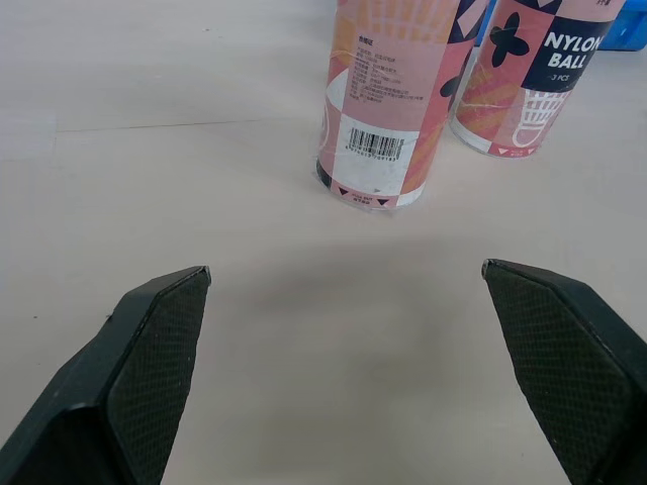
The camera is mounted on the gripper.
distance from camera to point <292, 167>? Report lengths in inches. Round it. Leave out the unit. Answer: 9
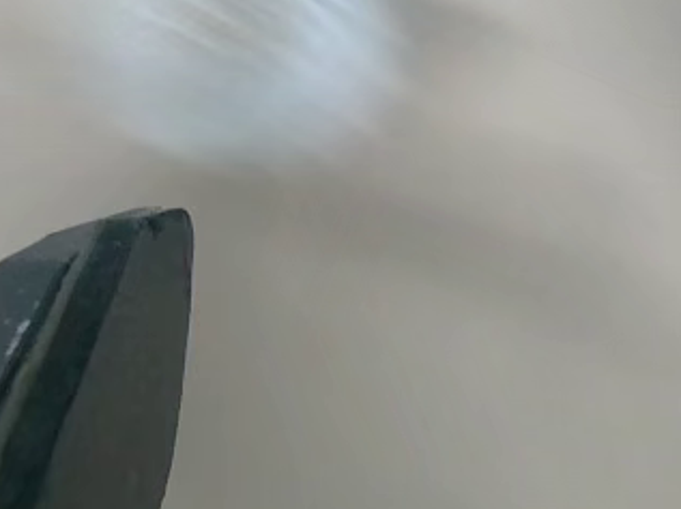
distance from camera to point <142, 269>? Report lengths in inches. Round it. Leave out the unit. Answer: 3
